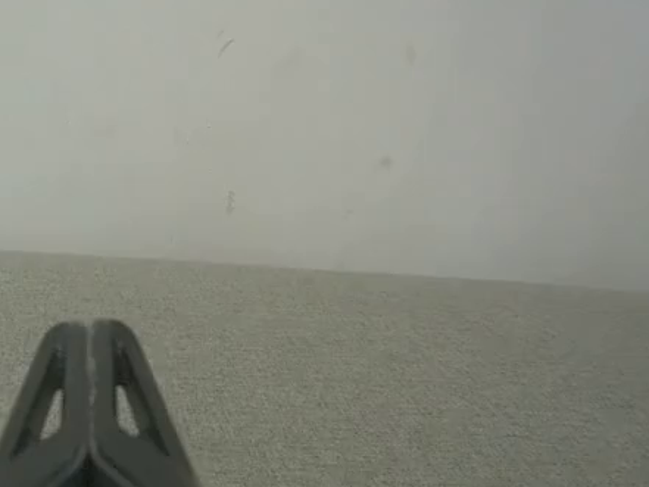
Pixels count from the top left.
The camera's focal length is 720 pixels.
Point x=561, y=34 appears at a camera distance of 25.0 in.
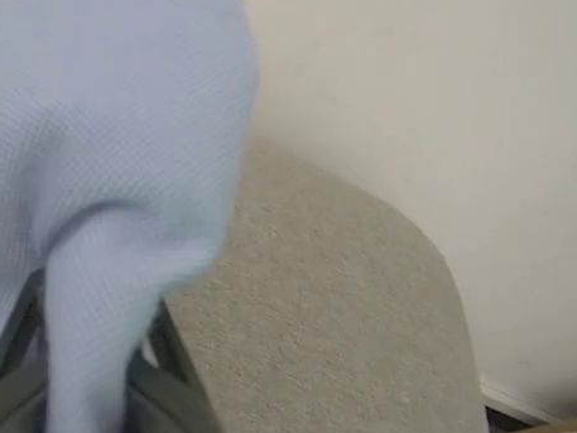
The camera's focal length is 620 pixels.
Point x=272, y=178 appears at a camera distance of 16.7 in.
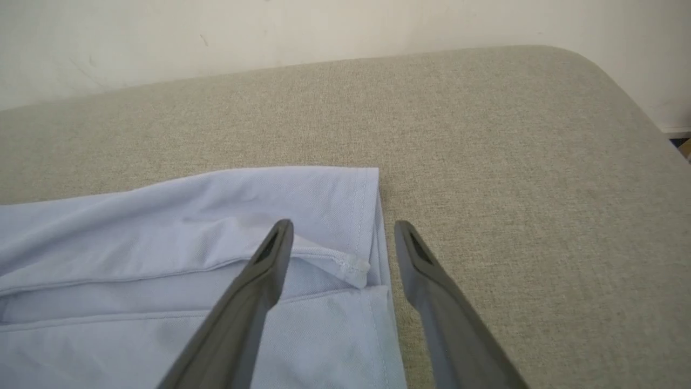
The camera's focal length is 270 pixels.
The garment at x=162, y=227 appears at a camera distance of 8.2 in.
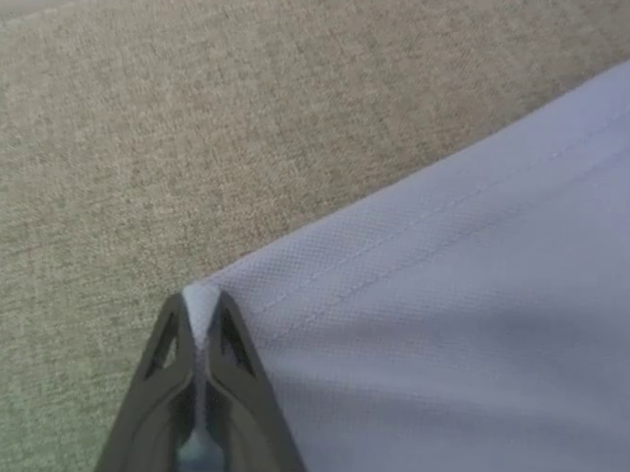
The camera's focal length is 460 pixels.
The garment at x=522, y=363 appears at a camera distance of 4.7 in.
